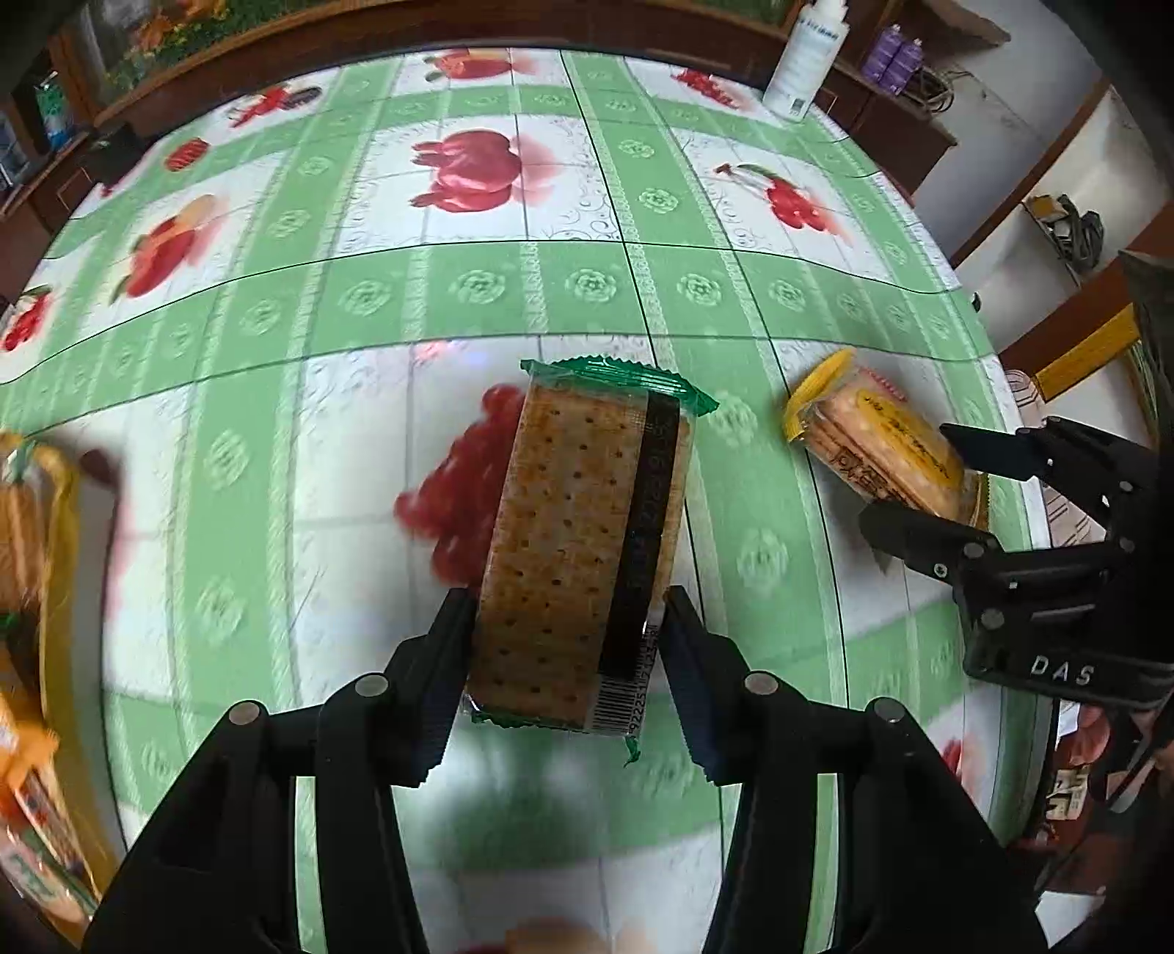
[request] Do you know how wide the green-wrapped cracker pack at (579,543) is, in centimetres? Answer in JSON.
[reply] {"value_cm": 4.3}
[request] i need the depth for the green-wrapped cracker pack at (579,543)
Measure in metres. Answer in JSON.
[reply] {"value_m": 0.105}
